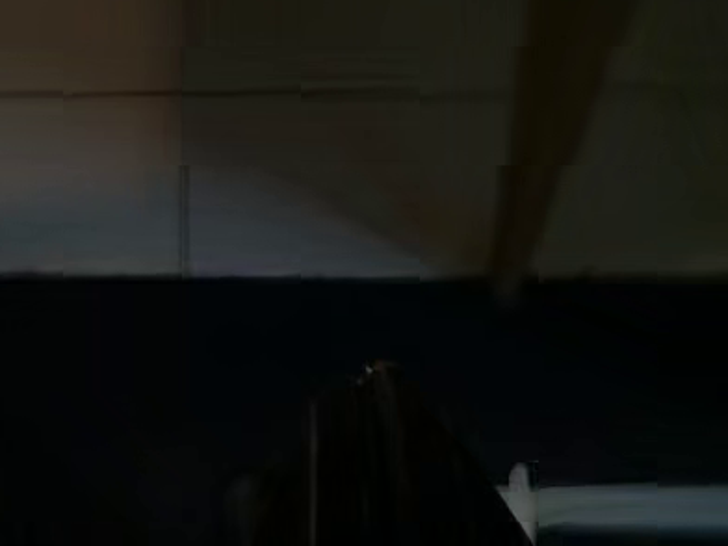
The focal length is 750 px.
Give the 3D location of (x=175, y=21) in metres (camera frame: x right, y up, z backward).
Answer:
(-0.184, 0.246, -0.715)

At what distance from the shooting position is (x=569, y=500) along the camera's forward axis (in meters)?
0.584

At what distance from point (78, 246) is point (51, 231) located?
0.097ft

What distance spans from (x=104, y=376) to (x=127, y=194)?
16.4cm

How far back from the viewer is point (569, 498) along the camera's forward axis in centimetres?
58.5

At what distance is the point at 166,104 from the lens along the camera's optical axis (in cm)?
68.6

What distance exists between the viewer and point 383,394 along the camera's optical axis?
99mm

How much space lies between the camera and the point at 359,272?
0.641m

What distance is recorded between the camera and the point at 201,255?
645mm

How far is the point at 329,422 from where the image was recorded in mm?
95

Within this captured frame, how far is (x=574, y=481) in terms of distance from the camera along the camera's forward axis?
588 mm

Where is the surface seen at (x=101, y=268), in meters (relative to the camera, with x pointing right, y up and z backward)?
(-0.228, 0.004, -0.638)

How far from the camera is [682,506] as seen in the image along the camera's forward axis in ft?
1.927

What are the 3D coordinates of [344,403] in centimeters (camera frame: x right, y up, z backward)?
(-0.3, -1.7, -9.9)
